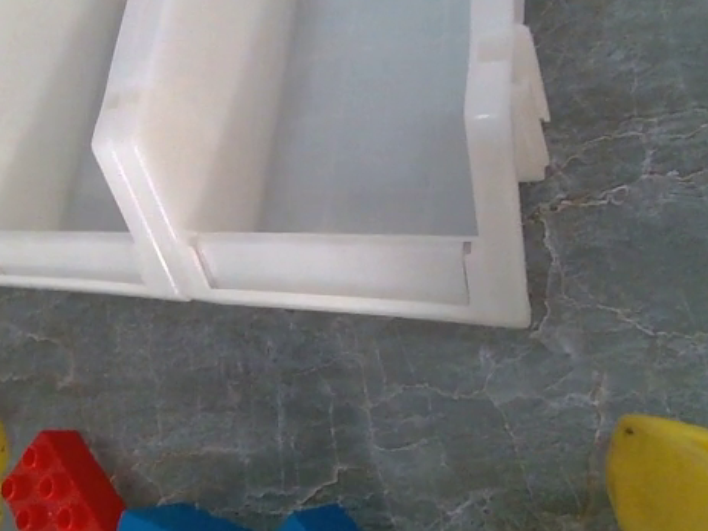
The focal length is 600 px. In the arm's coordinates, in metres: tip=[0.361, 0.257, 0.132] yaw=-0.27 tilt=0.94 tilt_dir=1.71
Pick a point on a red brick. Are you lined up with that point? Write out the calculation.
Red brick: pixel (61, 502)
Spot straight below the gripper: (484, 451)
Offset right in the image ≈ -0.159 m
Offset up in the image ≈ -0.017 m
Image right, in the arm's axes = (cos(yaw), sin(yaw)) = (cos(-0.27), sin(-0.27)) = (0.964, -0.267)
Image up, in the arm's axes = (-sin(yaw), cos(yaw)) = (0.267, 0.964)
Move = offset right × image right + offset up × image up = -0.159 × (0.964, -0.267) + (-0.017) × (0.267, 0.964) = (-0.158, 0.026) m
Target = tip + move = (0.361, 0.257) + (-0.158, 0.026) = (0.203, 0.283) m
Distance to move = √((-0.158)² + 0.026²) = 0.160 m
Lined up (within 0.02 m)? 0.160 ≥ 0.02, so no
